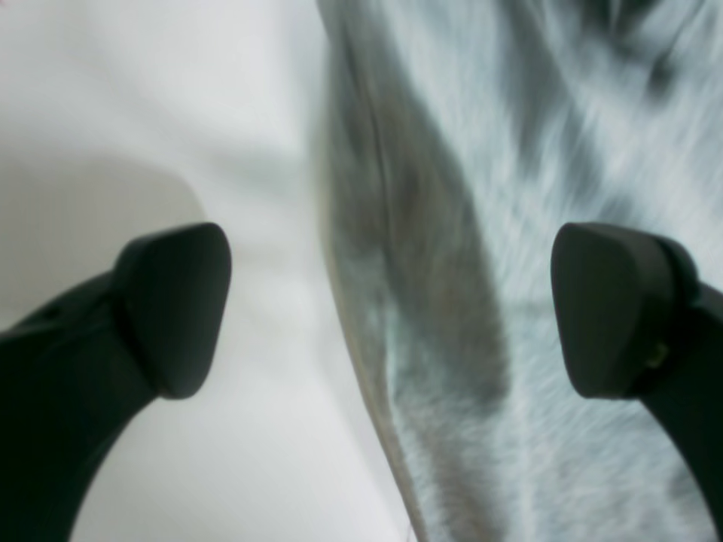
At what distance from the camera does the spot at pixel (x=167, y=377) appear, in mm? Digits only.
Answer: 83
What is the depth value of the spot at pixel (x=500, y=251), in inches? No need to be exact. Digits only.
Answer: 6
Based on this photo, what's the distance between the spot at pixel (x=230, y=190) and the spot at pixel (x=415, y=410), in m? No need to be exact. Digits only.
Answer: 0.10
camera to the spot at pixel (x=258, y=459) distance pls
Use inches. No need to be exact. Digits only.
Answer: 6
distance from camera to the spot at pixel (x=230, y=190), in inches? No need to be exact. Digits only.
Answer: 6
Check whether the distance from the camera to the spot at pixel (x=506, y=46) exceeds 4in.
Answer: Yep
